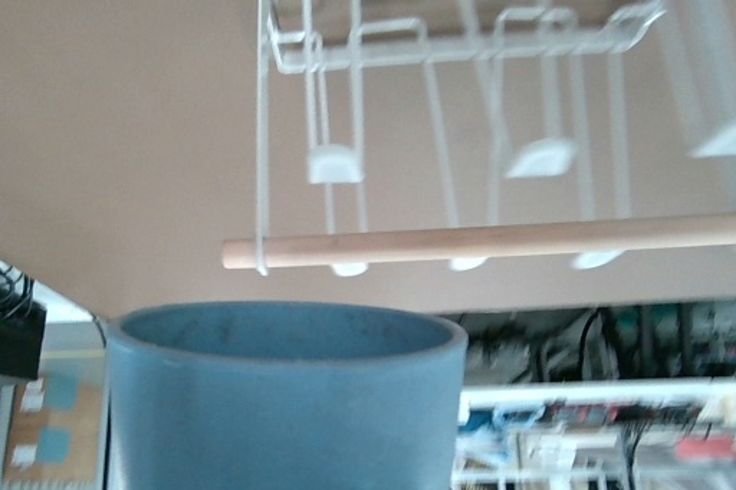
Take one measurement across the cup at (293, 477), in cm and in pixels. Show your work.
True span ~ 6.3 cm
Endpoints: (120, 477), (450, 477)
Span in the image = 450 - 120 = 330 px
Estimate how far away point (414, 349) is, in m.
0.14
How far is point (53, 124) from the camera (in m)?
0.43
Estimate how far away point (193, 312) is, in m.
0.14
